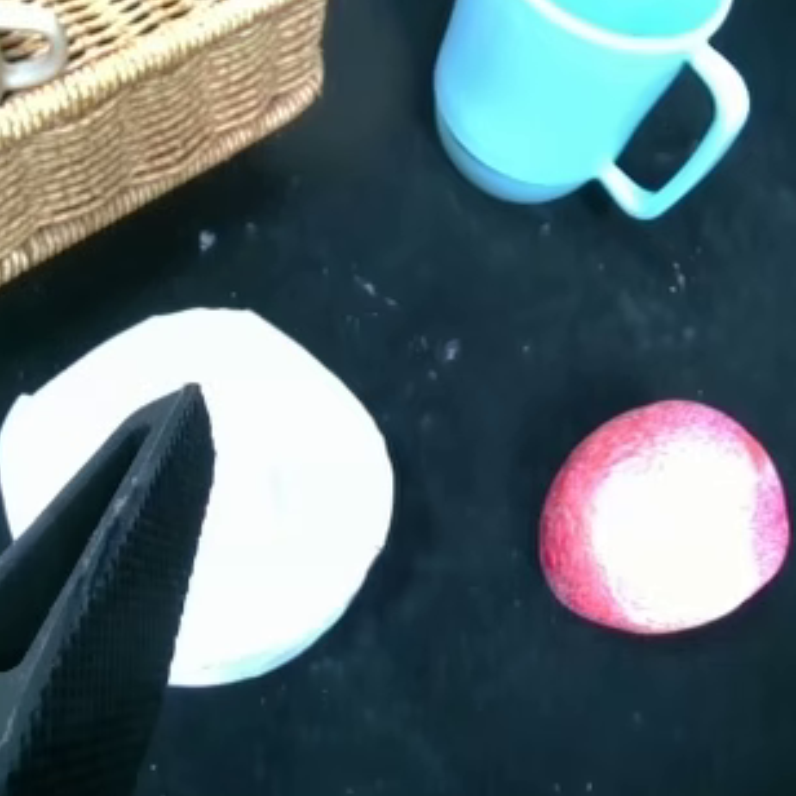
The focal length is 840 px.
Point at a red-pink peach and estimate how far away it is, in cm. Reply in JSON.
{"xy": [668, 515], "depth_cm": 22.5}
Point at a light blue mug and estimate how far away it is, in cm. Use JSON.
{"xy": [575, 71], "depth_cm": 24.0}
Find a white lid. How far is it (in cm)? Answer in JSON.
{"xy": [288, 505], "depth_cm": 23.1}
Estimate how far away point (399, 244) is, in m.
0.296
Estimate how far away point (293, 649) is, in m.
0.233
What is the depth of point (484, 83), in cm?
26.6
